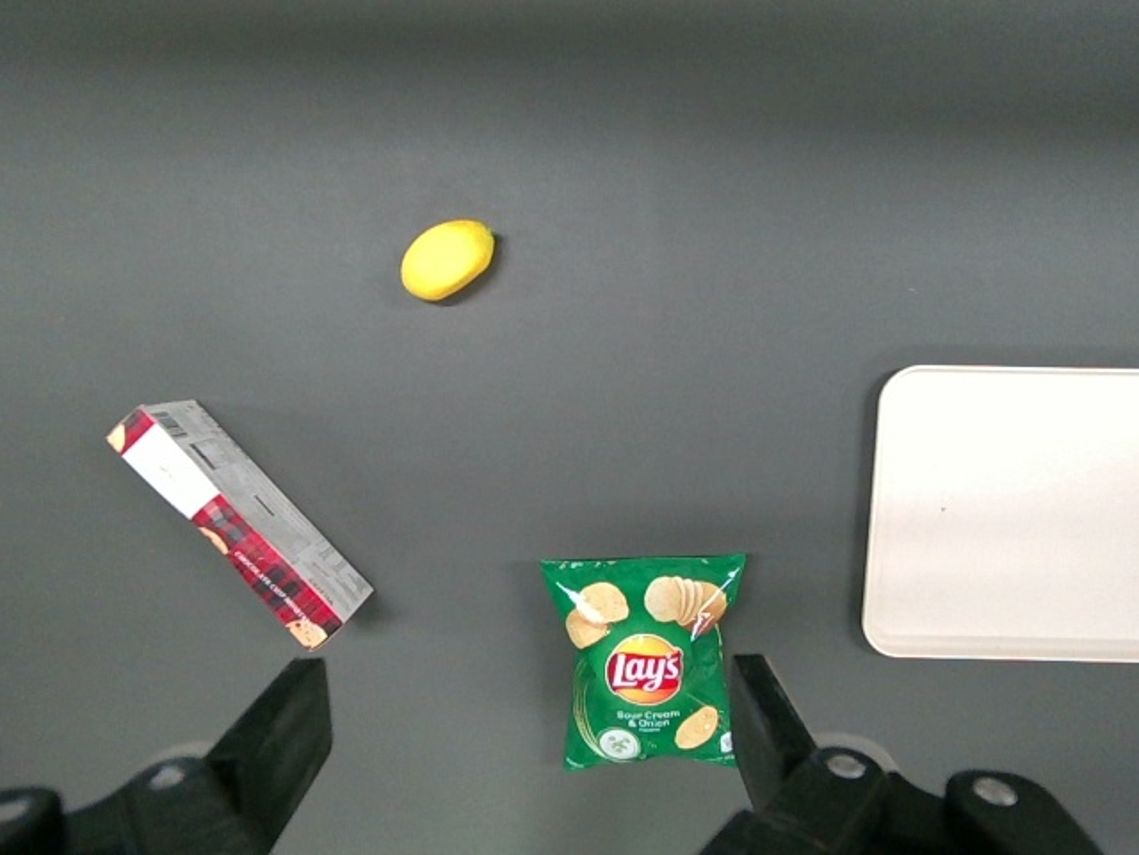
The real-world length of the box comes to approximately 23.0cm.
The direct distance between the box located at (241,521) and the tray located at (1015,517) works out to 65.6cm.
